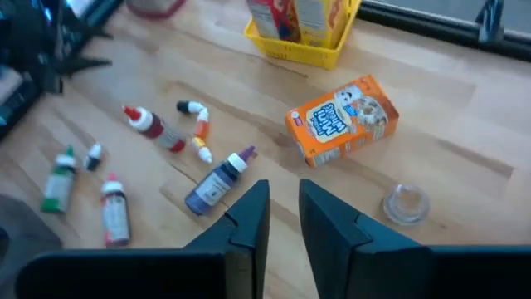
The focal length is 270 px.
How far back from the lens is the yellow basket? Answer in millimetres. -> About 408 mm
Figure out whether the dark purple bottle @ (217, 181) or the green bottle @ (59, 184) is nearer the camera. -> The dark purple bottle
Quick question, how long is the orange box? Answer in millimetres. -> About 121 mm
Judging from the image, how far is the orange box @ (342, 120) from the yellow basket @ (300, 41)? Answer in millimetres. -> About 154 mm
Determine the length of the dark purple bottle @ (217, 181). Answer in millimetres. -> About 120 mm
